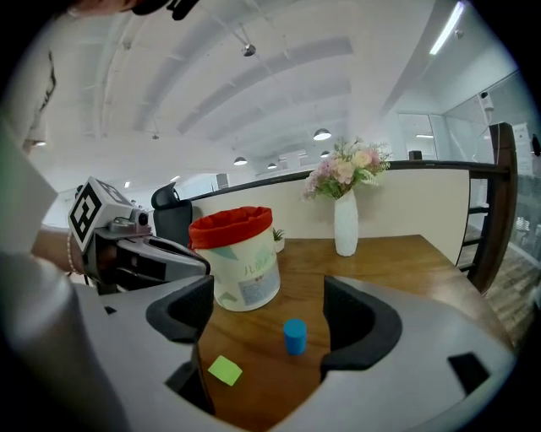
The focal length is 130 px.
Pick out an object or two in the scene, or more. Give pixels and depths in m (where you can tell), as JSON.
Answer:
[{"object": "bucket", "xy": [240, 256], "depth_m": 0.207}, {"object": "blue cylinder", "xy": [295, 336]}, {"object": "green block", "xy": [224, 369]}]

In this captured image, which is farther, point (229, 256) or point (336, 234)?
point (336, 234)

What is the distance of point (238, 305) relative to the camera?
0.733ft

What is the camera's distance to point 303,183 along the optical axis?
49.2 cm

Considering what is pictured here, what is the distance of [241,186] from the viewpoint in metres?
0.653

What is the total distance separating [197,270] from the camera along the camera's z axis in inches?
4.82

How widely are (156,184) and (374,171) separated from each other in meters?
5.318

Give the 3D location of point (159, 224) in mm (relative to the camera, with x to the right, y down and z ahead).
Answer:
(-890, 80, 848)

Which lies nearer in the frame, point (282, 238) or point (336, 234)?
point (336, 234)

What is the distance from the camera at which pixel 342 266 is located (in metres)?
0.310

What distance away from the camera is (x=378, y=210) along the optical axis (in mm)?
385

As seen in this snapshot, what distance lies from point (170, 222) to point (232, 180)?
514.3 centimetres

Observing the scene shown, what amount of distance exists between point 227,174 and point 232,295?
5.809 m

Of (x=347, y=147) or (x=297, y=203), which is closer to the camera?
(x=347, y=147)

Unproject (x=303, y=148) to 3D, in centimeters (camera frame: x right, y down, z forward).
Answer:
(167.7, -315.3, 563.7)

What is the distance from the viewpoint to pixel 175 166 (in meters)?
3.663

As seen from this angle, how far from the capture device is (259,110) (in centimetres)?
324.6

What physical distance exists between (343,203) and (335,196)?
0.034 metres
